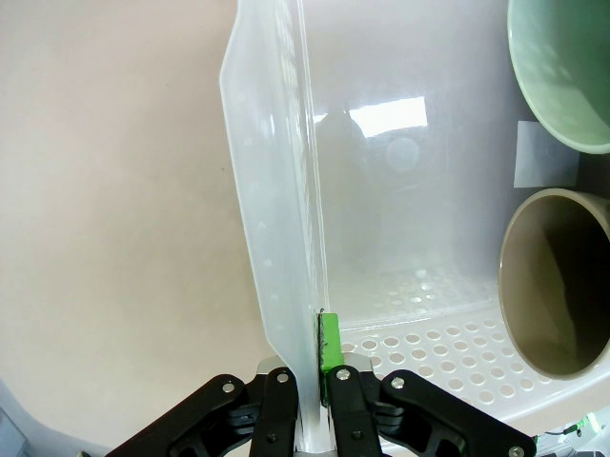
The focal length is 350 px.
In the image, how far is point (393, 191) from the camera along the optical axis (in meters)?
0.21

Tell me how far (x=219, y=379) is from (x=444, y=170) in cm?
17.5

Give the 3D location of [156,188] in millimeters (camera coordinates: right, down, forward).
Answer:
(-90, -31, 208)

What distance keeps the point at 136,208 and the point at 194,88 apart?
8.7 cm

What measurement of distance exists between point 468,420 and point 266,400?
0.198 feet

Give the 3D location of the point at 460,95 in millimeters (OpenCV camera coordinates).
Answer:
(101, -87, 186)

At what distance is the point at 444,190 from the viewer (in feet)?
0.67

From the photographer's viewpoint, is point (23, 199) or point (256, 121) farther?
point (23, 199)

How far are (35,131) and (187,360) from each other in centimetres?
21.4

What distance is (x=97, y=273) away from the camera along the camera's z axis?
0.23 metres

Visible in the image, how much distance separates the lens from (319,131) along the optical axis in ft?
0.64

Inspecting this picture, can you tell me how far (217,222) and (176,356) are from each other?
4.97 inches

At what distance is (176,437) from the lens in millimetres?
81

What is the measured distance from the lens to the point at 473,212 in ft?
0.70

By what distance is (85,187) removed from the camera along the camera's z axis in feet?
0.67

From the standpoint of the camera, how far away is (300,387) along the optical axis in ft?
0.34

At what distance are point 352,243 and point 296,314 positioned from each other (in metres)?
0.13

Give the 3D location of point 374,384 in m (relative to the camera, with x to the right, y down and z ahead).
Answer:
(0.025, 0.048, 0.103)

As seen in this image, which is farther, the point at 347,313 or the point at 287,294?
the point at 347,313

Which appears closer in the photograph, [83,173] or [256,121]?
[256,121]

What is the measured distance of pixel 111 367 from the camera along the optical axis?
268 millimetres
